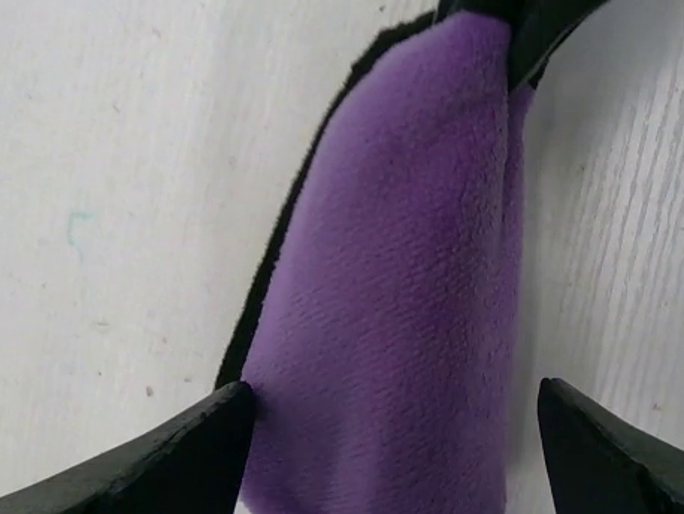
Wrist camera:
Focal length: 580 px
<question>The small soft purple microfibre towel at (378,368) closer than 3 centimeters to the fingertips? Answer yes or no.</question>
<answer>yes</answer>
